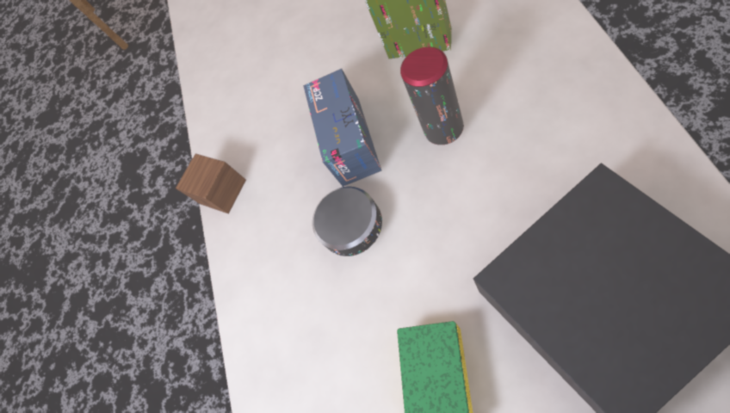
Looking through the camera, the box at (341, 128) is about 24.0 inches away.
Looking through the camera, the surface at (438, 410) is about 18.7 inches away.
Looking through the camera, the block at (212, 183) is about 26.0 inches away.
Looking through the camera, the can at (347, 221) is about 23.4 inches away.
Looking through the camera, the surface at (64, 75) is about 80.5 inches away.
Looking through the camera, the surface at (509, 305) is about 18.6 inches away.
The surface at (638, 336) is at a depth of 16.8 inches.
The distance from the can at (347, 221) to the block at (212, 183) is 8.0 inches.
